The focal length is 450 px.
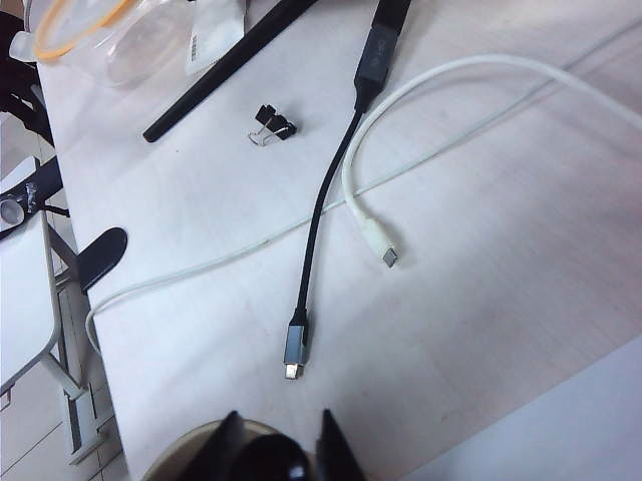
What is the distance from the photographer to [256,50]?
1.291 ft

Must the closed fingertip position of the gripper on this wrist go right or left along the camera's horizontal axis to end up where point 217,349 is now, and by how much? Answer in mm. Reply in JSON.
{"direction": "left", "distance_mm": 57}

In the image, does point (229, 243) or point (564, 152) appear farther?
point (229, 243)

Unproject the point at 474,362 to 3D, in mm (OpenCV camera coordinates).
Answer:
(66, 55, 204)

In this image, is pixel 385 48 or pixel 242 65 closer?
pixel 385 48

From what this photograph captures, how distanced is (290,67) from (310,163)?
0.105 metres

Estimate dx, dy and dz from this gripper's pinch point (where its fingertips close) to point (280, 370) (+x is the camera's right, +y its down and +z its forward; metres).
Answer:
(-0.016, 0.034, 0.151)

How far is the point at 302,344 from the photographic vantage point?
0.240 meters

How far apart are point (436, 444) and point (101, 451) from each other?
4.628 ft

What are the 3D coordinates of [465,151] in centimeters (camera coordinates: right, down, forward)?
(7.7, -4.9, 25.4)

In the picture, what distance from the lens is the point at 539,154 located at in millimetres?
234

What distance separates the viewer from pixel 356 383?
0.224 meters

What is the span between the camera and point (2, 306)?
3.619 feet

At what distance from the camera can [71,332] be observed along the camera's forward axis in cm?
159.5

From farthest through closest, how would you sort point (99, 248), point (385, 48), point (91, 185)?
point (91, 185) → point (99, 248) → point (385, 48)

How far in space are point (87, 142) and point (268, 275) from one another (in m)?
0.303

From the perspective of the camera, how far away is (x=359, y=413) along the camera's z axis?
0.217 metres

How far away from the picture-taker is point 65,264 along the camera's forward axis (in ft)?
4.365

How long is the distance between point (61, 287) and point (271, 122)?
5.394 ft

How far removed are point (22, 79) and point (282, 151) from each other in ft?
4.065

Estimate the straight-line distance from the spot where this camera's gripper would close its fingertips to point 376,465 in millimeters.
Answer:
129

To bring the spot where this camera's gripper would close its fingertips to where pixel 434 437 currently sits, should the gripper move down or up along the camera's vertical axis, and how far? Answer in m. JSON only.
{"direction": "down", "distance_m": 0.049}

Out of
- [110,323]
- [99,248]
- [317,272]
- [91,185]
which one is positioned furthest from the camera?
[91,185]

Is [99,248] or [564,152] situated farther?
[99,248]

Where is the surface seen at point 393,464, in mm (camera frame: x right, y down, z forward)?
(29, 99, 201)

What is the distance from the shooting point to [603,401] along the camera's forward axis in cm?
17.6

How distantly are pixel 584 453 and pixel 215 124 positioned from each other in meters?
0.329
